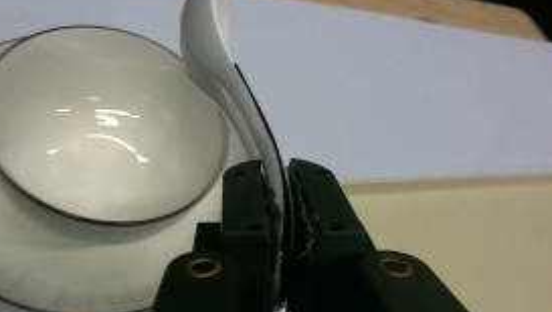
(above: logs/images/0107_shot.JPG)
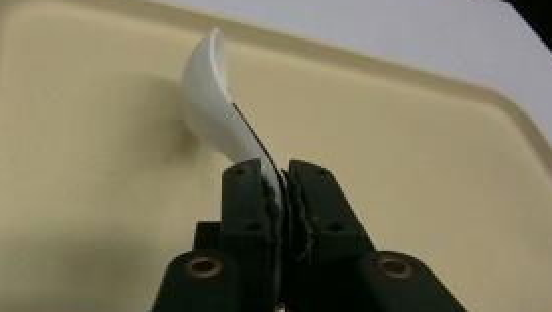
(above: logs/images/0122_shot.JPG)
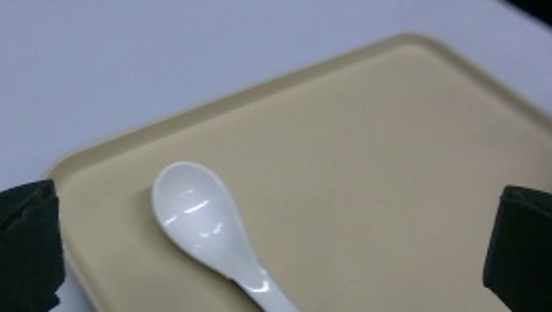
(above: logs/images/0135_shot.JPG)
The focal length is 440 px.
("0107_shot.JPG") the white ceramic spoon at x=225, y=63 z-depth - 4 in
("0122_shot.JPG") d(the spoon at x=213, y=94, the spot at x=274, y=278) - 3 in
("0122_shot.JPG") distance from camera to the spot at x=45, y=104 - 7 in
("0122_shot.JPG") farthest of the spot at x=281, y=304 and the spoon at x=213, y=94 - the spoon at x=213, y=94
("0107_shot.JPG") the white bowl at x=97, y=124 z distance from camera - 10 in
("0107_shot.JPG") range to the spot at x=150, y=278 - 9 in
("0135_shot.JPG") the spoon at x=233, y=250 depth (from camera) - 9 in
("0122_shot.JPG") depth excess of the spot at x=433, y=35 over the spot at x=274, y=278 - 13 in
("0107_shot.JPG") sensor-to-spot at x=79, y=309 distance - 8 in
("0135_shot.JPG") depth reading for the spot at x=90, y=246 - 8 in
